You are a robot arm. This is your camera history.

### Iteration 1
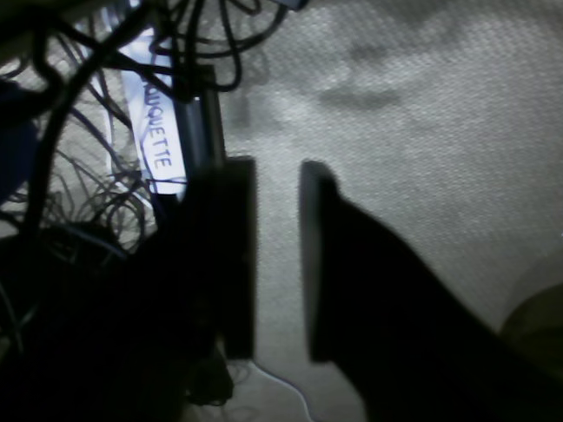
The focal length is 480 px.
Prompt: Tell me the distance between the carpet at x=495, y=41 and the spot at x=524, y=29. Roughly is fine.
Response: Roughly 34 millimeters

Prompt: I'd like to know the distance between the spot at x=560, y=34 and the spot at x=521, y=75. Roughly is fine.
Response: Roughly 59 millimeters

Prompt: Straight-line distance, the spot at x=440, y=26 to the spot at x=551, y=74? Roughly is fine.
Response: Roughly 158 millimeters


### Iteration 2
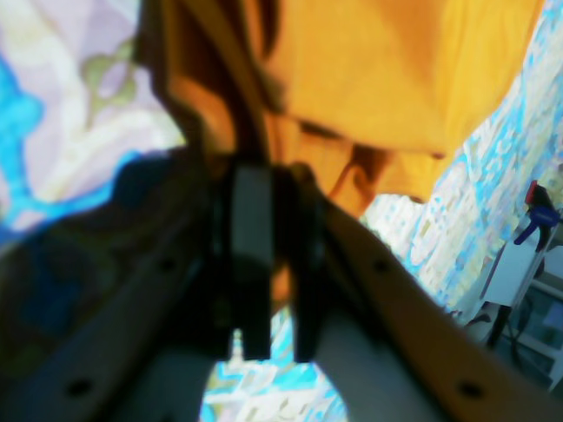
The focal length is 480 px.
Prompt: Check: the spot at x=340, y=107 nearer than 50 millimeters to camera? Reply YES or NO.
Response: NO


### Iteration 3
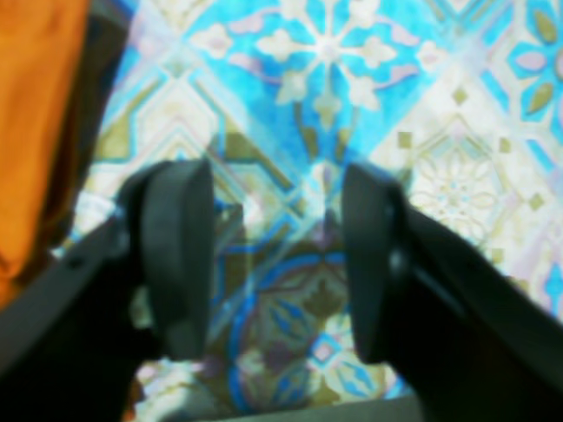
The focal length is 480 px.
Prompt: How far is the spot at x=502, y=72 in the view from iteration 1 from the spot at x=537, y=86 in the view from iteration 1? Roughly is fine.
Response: Roughly 52 millimeters

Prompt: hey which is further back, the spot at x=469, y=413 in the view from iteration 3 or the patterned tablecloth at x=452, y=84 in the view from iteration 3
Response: The patterned tablecloth at x=452, y=84 in the view from iteration 3

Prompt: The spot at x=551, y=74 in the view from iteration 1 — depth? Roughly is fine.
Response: Roughly 599 millimeters

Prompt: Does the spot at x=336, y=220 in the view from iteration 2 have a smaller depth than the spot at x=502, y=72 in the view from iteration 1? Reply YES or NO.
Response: YES

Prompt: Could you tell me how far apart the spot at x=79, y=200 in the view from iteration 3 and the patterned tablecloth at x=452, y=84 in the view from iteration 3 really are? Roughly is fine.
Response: Roughly 169 millimeters

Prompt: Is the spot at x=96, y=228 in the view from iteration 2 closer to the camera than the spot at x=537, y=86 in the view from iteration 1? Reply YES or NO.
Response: YES

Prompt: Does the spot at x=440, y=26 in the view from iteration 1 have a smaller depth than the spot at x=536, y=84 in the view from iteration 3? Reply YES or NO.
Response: NO

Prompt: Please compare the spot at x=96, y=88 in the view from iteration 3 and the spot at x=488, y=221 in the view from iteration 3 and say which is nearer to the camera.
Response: The spot at x=96, y=88 in the view from iteration 3

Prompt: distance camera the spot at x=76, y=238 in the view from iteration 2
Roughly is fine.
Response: Roughly 96 millimeters

